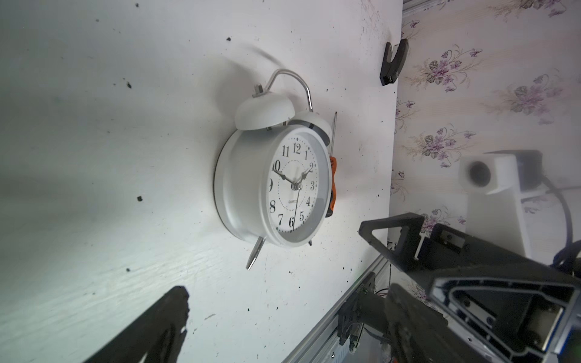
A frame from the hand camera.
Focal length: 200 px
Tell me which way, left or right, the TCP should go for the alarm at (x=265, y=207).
Left, that's it.
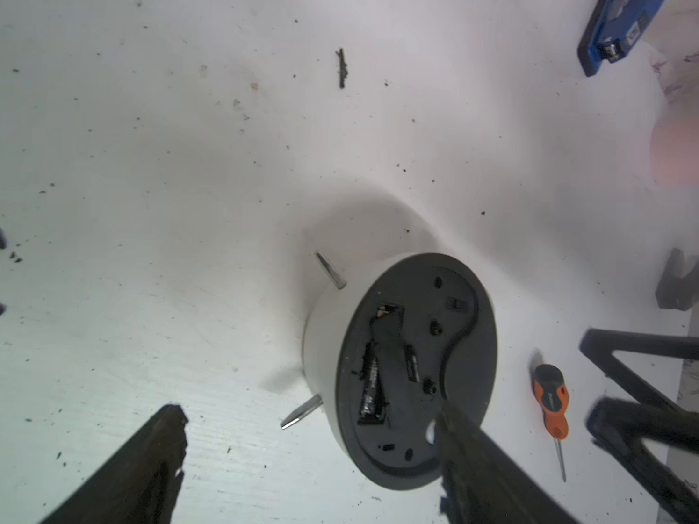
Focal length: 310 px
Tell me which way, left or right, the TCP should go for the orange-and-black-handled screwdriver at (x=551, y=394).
Right, that's it.
